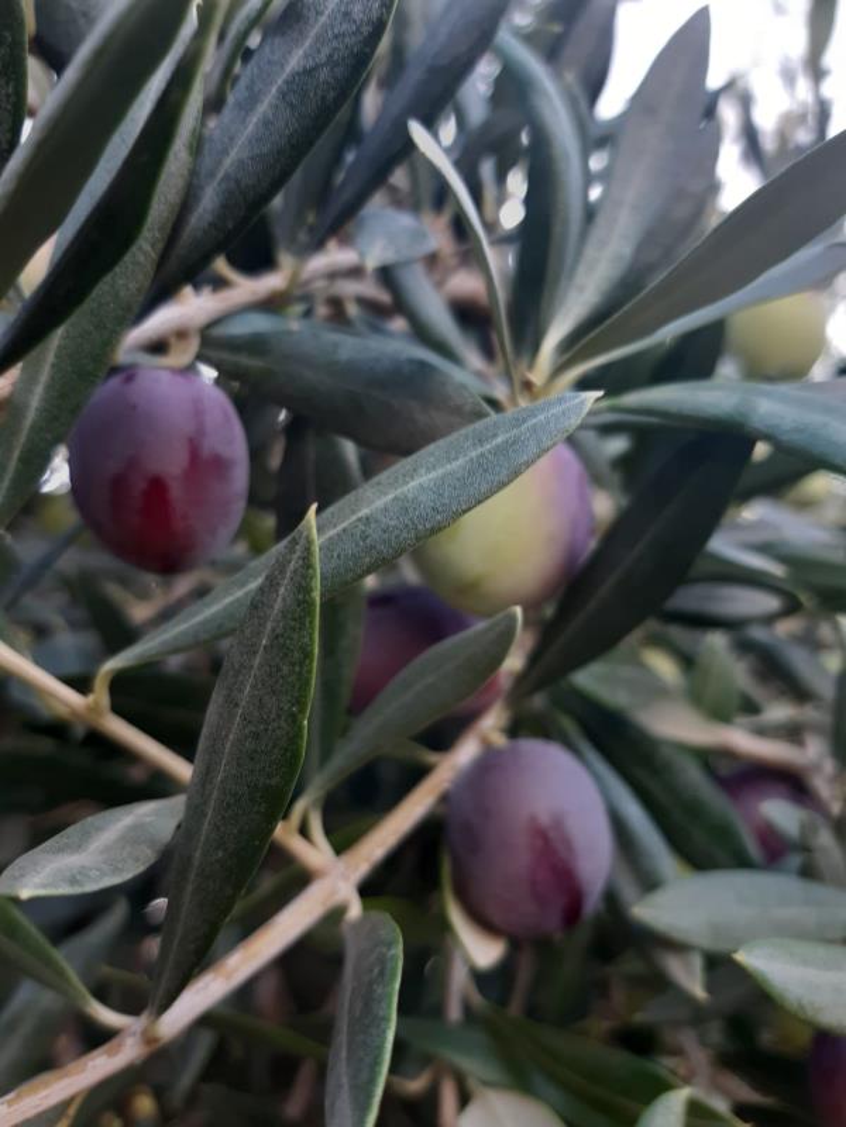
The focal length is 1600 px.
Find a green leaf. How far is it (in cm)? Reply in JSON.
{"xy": [244, 760], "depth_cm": 14.2}
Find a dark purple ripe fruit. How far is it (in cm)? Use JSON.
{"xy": [160, 468], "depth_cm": 18.6}
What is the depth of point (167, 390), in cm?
18.7
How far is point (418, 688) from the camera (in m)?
0.181
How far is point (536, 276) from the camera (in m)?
0.214
